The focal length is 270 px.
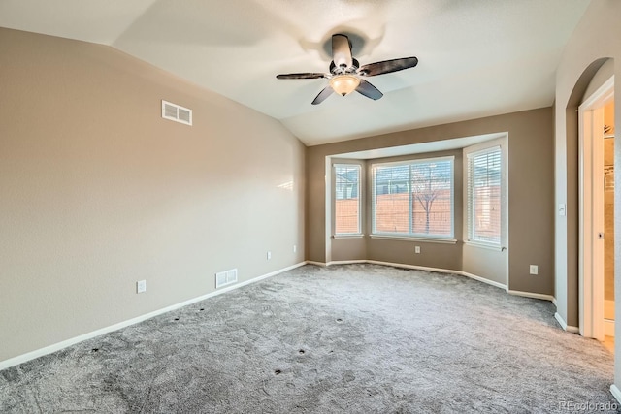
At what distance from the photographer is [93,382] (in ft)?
6.26

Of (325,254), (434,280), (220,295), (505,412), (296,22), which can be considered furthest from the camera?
(325,254)

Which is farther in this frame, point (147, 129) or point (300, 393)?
point (147, 129)

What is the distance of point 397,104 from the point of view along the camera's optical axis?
409cm

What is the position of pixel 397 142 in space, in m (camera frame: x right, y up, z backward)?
(1.58, 1.18, -4.83)

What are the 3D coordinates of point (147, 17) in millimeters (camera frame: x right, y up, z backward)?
(-1381, 1599, -2242)

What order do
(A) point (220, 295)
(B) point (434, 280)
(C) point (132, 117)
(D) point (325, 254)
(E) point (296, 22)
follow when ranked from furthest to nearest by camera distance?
(D) point (325, 254) > (B) point (434, 280) > (A) point (220, 295) > (C) point (132, 117) > (E) point (296, 22)

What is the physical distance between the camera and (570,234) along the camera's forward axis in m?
2.61

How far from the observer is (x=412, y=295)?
12.2ft

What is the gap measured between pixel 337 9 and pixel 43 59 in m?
2.56

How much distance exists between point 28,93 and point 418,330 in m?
4.12

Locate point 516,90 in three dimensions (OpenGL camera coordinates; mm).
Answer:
(2653, 1498, -3414)

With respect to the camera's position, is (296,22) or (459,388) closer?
(459,388)

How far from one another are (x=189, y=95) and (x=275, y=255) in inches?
114

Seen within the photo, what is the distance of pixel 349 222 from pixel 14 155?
498cm

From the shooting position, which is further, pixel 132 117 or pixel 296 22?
pixel 132 117

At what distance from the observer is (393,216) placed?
18.4 feet

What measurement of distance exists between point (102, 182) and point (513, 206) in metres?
5.11

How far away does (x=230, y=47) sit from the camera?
105 inches

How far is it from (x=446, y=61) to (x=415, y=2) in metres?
1.15

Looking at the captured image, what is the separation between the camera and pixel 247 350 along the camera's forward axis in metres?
2.32

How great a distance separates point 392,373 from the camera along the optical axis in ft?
6.52

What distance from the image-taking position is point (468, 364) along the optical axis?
2.10m
